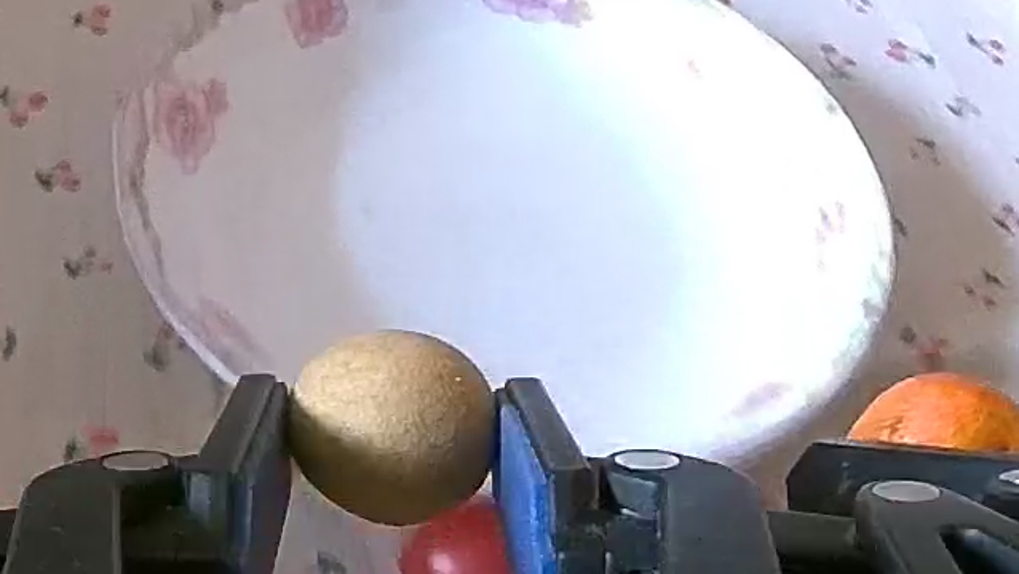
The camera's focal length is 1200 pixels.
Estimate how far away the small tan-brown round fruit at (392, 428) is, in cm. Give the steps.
Actual size ≈ 2.4 cm
Edges: (392, 333), (392, 523)
Apparent size = 523 − 333 = 190 px
Distance = focal length × actual size / apparent size = 1200 × 2.4 / 190 = 15.2 cm
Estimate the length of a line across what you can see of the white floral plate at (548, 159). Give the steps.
Actual size ≈ 18.5 cm
Edges: (122, 104), (891, 264)
Apparent size = √((891 − 122)² + (264 − 104)²) = 785 px
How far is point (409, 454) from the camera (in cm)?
14.4
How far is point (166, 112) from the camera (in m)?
0.285
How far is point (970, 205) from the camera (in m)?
0.330
